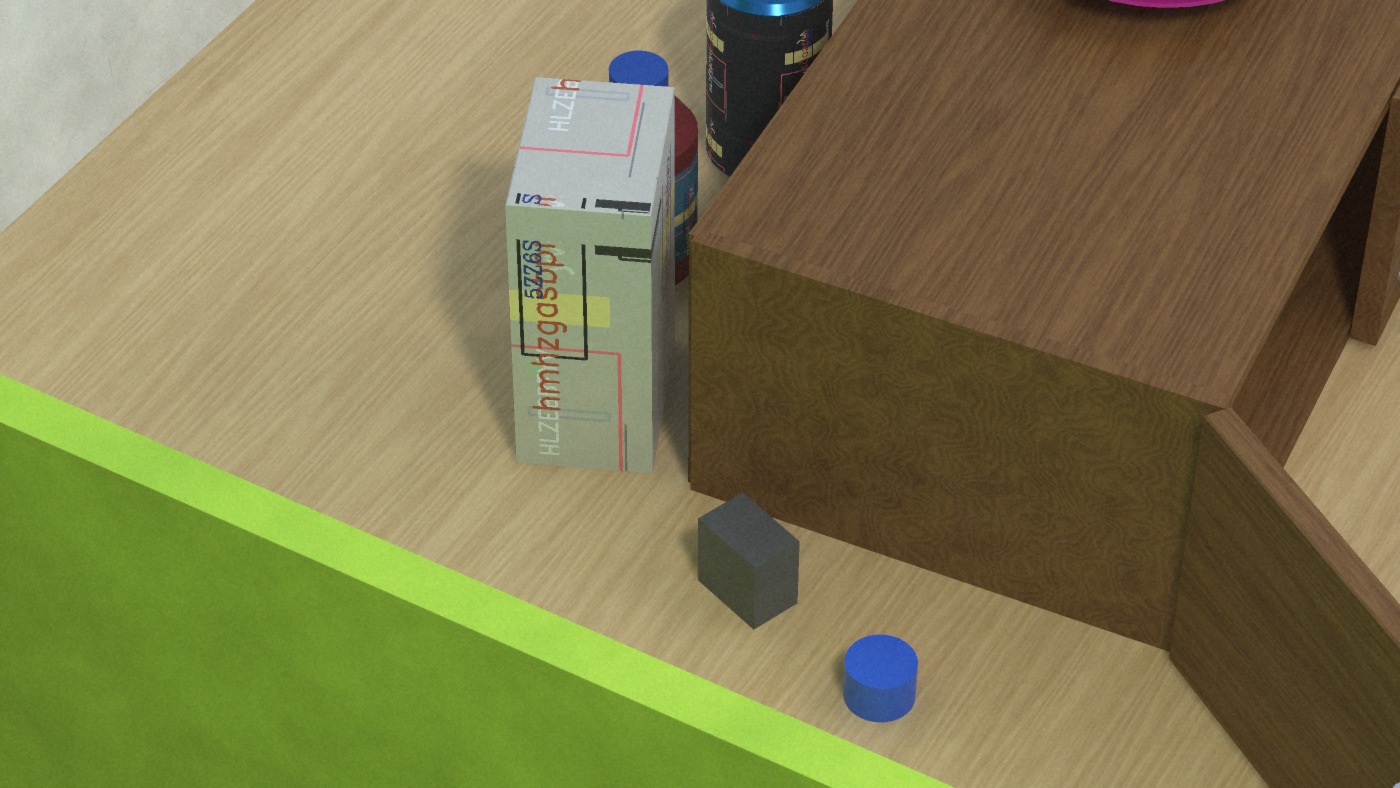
What is the depth value of the point at x=1377, y=636? [m] A rough figure will do.
1.5
Report the depth value at the point at x=769, y=747. [m] A rough figure will do.
1.2
What is the true 3D distance from the box at x=592, y=273 to the cylinder at x=880, y=678? [m] A rough figure will do.
0.2
